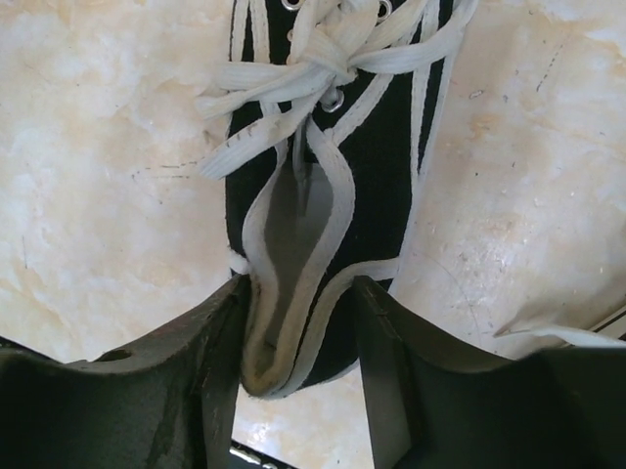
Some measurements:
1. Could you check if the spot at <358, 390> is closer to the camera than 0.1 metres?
No.
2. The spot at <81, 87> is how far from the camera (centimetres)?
It's about 20.8 centimetres away.
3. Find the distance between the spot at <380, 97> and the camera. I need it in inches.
Estimated at 4.9 inches.
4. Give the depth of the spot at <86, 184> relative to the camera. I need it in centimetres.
21.6 centimetres from the camera.
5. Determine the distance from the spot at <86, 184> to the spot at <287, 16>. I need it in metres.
approx 0.152 metres
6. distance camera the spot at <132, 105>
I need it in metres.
Somewhere near 0.205 metres.
